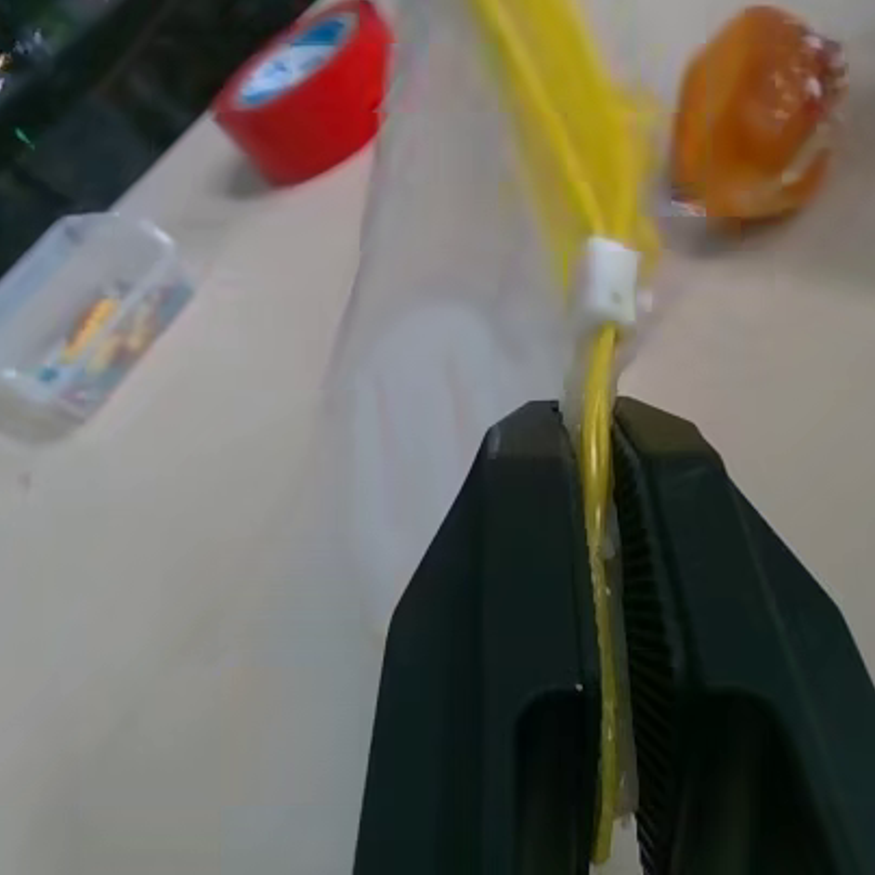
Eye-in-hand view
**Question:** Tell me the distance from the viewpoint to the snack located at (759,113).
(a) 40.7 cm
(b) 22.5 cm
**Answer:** (b) 22.5 cm

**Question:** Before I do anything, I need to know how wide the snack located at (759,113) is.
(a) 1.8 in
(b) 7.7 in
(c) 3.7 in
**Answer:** (a) 1.8 in

